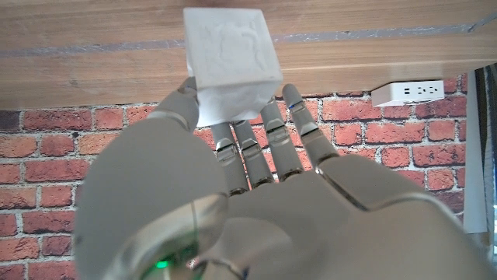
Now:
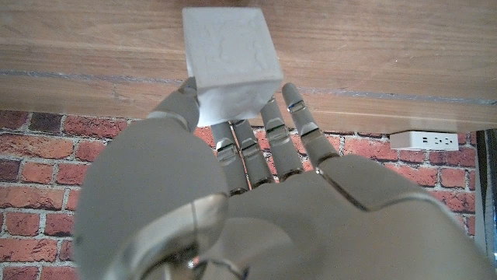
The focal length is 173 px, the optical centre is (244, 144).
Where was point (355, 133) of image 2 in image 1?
[334, 94]
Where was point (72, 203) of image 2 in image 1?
[46, 200]
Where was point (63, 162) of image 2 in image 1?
[29, 160]
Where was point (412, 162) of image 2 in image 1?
[397, 119]
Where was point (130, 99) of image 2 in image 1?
[70, 81]
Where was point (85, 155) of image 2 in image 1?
[50, 150]
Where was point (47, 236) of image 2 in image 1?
[27, 235]
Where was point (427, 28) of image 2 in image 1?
out of view
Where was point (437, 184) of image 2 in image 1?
[424, 139]
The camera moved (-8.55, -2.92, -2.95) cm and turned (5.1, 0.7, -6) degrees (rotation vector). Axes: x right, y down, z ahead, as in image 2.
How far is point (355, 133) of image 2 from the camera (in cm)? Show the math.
Same point in image 1: (334, 94)
Lens distortion: small
Corrected for the turn = (334, 94) rotated by (-5.1, -0.7, 6) degrees = (333, 120)
Shift in x = 333 − 355 = -22 px
Pixels from centre = 333 − 244 = 89 px
Depth = (focal length × move right − pixels from centre × move ahead) ÷ shift = (173 × (-8.55) − 89 × (-2.95)) ÷ (-22) = (-1479.15 − (-262.55)) ÷ (-22) = -1216.6 ÷ (-22) = 55.3 cm
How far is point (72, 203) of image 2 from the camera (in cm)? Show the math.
Same point in image 1: (46, 200)
Lens distortion: small, but non-square pixels can throw off triangulation
Depth ≈ 50.8 cm
